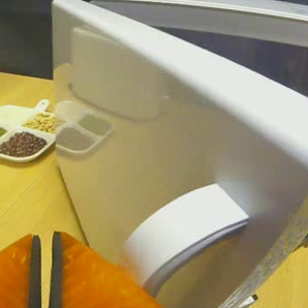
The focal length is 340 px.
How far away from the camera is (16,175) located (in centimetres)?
41.4

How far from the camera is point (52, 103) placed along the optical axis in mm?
600

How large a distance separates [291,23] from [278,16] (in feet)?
0.05

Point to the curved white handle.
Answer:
(180,229)

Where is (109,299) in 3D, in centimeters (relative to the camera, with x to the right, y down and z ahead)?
(-1.1, 5.5, 10.3)

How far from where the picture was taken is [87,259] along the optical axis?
0.417 ft

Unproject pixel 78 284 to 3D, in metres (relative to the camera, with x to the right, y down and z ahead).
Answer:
(-0.023, 0.053, 0.109)

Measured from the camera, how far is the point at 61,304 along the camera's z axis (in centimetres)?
9.7

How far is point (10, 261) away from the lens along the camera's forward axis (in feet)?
0.38

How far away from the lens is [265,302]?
286 millimetres

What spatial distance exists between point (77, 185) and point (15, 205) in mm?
94

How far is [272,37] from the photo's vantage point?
30.7 cm

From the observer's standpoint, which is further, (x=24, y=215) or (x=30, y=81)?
(x=30, y=81)

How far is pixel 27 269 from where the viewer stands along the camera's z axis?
0.372 feet

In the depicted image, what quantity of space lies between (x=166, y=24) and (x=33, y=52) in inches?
22.01

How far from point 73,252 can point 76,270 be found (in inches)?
0.53
